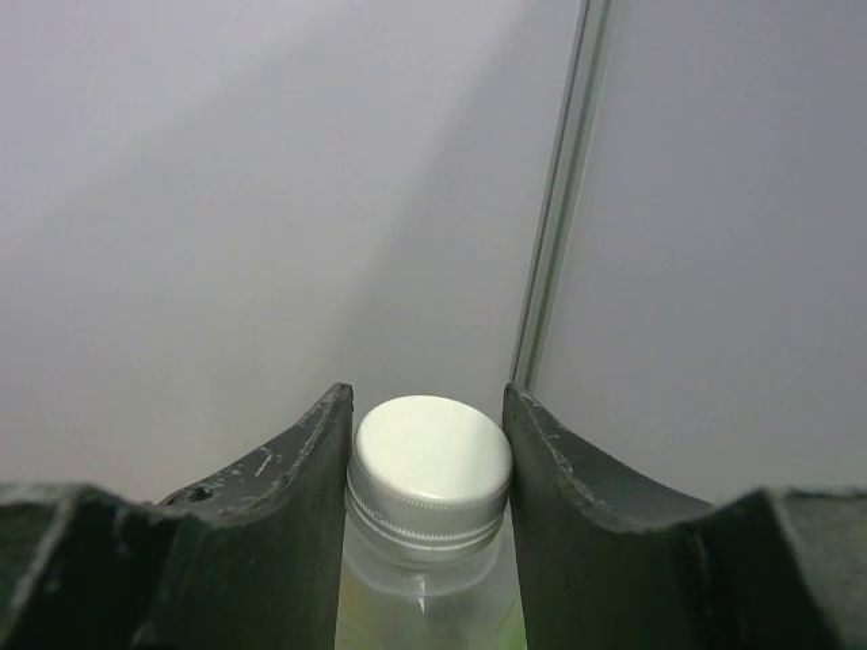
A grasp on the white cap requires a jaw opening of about 3.5 centimeters.
